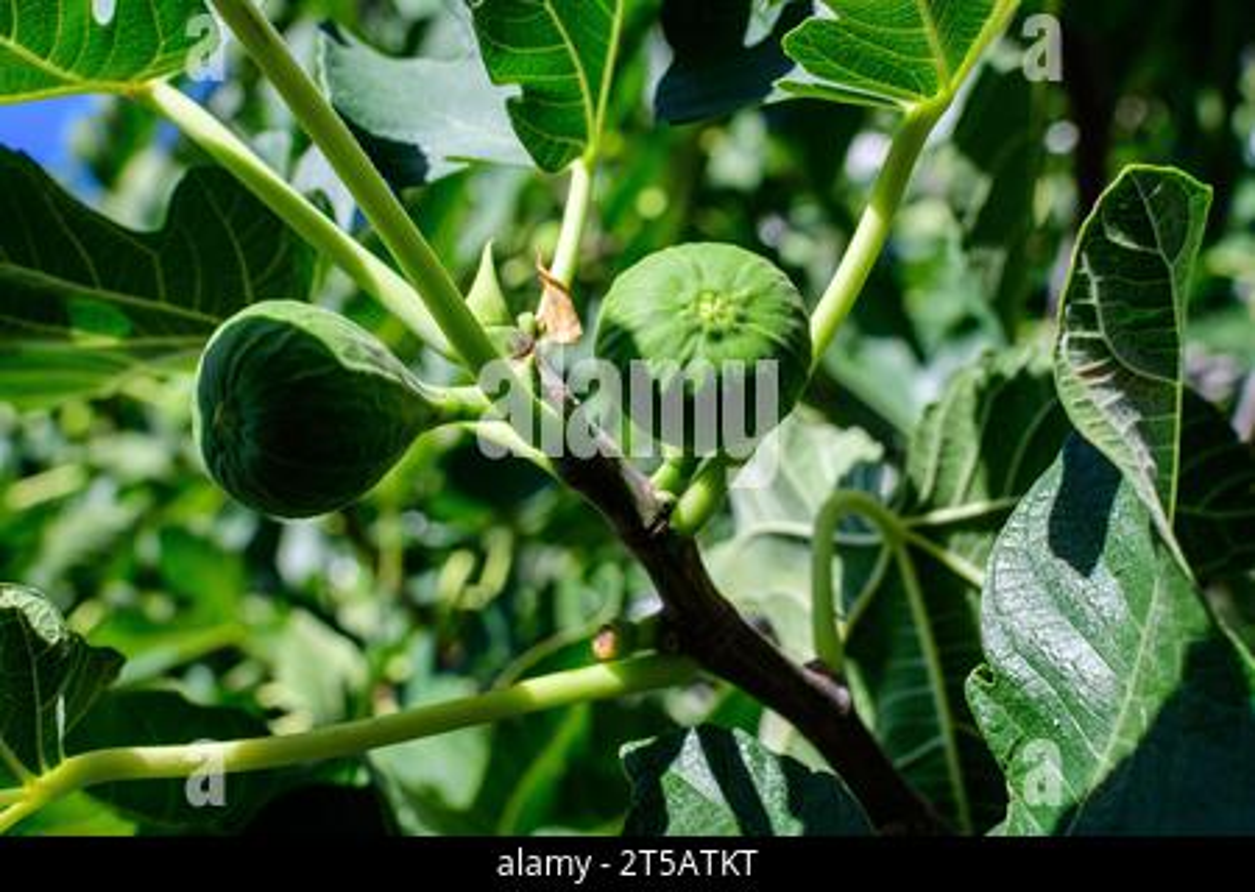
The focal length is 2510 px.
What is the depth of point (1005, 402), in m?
0.596
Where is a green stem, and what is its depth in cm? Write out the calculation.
Pixel: (294, 210)
Edges: (146, 85), (450, 349)
Apparent size = √((450 - 146)² + (349 - 85)²) = 403 px
Physical size ≈ 7.7 cm
Distance = focal length × physical size / apparent size = 2510 × 7.7 / 403 = 48.0 cm
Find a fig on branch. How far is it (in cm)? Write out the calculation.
Pixel: (305, 408)
Edges: (196, 394), (442, 419)
Apparent size = √((442 - 196)² + (419 - 394)²) = 247 px
Physical size ≈ 4.4 cm
Distance = focal length × physical size / apparent size = 2510 × 4.4 / 247 = 44.7 cm
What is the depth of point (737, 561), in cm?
65.7
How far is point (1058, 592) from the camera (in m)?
0.445
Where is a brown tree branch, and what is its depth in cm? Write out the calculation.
Pixel: (746, 645)
Edges: (570, 458), (921, 832)
Apparent size = √((921 - 570)² + (832 - 458)²) = 513 px
Physical size ≈ 10.0 cm
Distance = focal length × physical size / apparent size = 2510 × 10.0 / 513 = 48.9 cm
